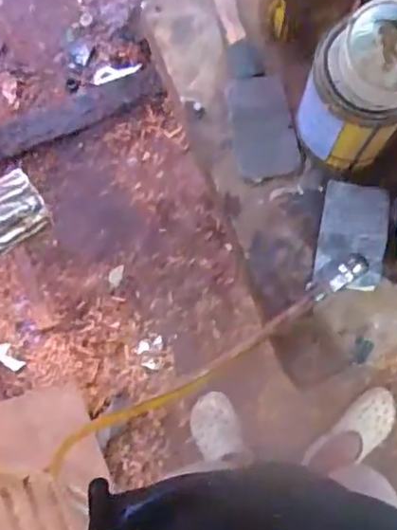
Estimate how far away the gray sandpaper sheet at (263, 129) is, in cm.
63.0
